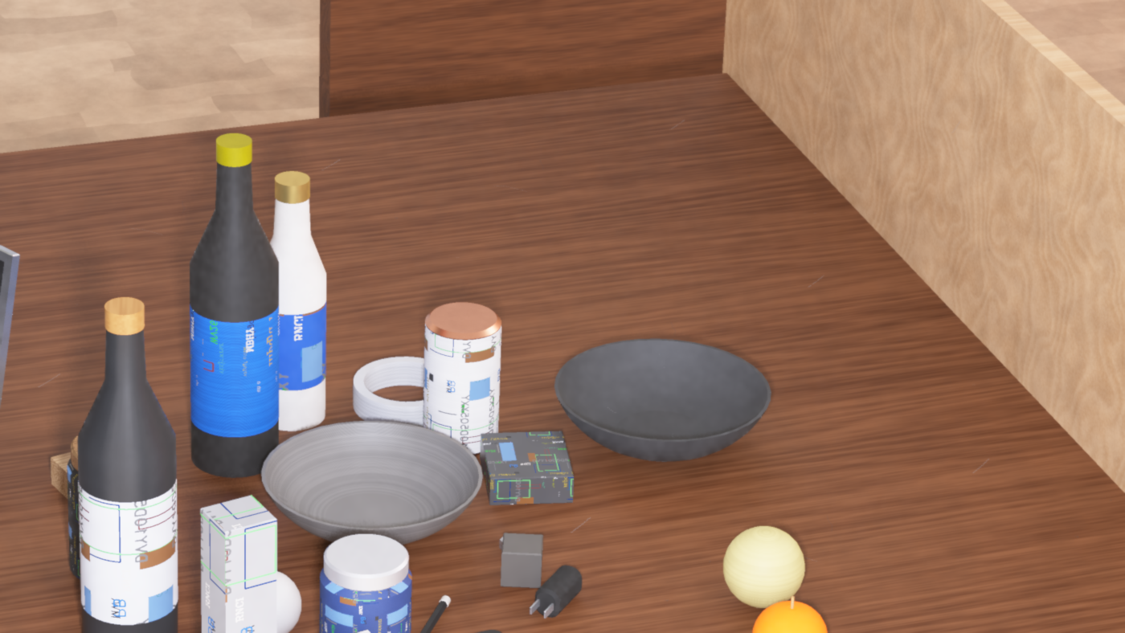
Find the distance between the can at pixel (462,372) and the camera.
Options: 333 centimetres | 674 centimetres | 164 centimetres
333 centimetres
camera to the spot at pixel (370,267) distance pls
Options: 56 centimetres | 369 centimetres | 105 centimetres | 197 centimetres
369 centimetres
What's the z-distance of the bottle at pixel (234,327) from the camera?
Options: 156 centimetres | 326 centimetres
326 centimetres
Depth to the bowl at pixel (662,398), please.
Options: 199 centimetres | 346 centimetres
346 centimetres
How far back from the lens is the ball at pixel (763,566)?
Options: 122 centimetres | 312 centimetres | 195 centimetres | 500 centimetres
312 centimetres
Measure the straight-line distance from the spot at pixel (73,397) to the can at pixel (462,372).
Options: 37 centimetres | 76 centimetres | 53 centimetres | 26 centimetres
37 centimetres
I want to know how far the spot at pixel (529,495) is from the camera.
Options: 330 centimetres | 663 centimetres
330 centimetres
